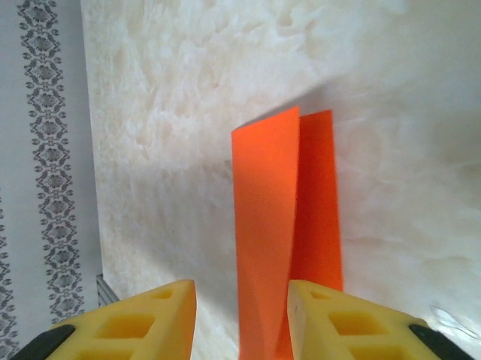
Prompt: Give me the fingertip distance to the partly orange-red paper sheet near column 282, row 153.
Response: 10.7 centimeters.

